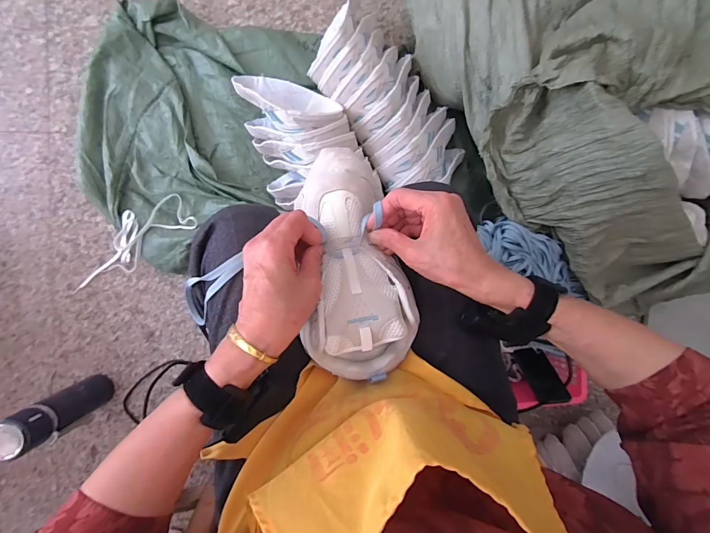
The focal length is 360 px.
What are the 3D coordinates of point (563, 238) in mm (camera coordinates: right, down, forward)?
(405, -54, 690)

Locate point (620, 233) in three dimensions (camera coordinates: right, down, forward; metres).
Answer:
(0.499, -0.063, 0.668)

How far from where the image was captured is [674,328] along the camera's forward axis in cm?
99.3

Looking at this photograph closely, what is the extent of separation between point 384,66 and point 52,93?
691 mm

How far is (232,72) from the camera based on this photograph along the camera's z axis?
782mm

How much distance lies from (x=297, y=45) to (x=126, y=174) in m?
0.466

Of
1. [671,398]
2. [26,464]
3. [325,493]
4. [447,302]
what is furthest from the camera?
[26,464]

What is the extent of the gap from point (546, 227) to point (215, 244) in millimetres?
623

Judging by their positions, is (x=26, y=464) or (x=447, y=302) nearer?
(x=447, y=302)

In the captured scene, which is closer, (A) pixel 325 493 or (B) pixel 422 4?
(A) pixel 325 493

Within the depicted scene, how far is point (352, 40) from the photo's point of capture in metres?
0.689

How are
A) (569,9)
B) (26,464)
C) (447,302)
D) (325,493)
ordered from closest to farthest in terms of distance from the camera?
1. (325,493)
2. (447,302)
3. (569,9)
4. (26,464)

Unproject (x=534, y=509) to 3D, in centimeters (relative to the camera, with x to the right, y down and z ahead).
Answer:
(11.9, 16.1, 23.6)

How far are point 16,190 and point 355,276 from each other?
31.69 inches

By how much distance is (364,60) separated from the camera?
0.687 meters

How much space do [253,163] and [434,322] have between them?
1.900ft

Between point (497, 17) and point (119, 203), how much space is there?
0.819m

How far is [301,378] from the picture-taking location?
0.387 meters

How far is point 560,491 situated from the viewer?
10.29 inches

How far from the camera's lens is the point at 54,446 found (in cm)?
71.9

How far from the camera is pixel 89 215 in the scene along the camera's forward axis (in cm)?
74.3

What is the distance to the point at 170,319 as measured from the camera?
0.778 metres

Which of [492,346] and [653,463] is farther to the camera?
[492,346]
